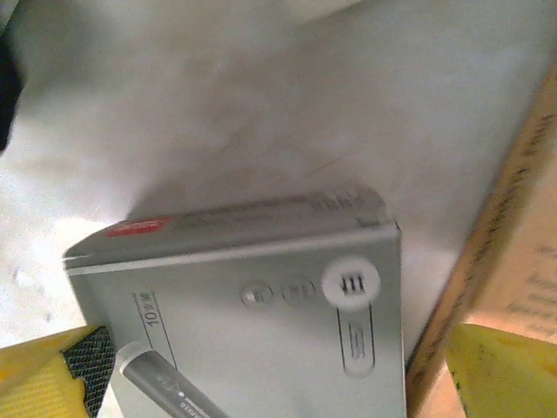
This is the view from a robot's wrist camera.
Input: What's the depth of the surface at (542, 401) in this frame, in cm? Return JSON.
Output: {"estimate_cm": 6.2}
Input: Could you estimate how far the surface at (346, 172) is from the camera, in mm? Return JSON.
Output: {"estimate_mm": 110}
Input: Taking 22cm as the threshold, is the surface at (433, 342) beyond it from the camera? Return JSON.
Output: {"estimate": false}
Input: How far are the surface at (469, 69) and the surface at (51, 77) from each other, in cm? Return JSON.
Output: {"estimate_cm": 12.4}
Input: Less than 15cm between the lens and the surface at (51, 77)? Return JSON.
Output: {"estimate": true}
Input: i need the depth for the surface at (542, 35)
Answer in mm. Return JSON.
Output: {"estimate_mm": 95}
